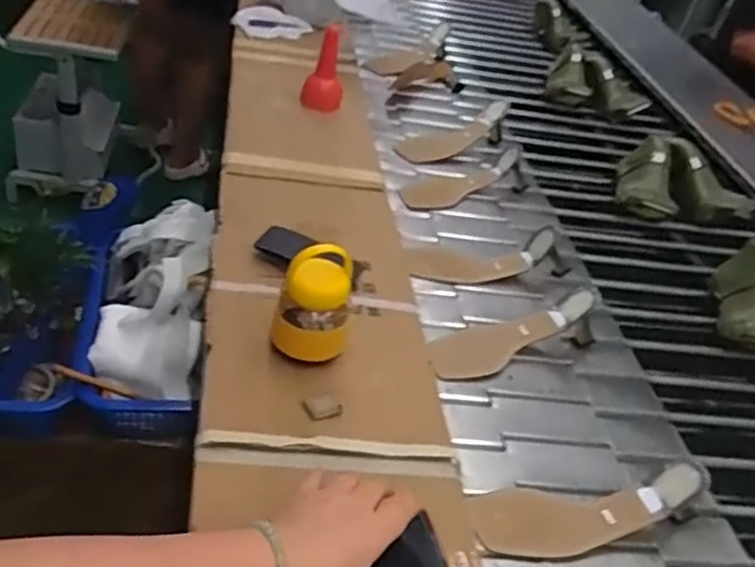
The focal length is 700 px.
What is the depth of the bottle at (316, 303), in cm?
72.1
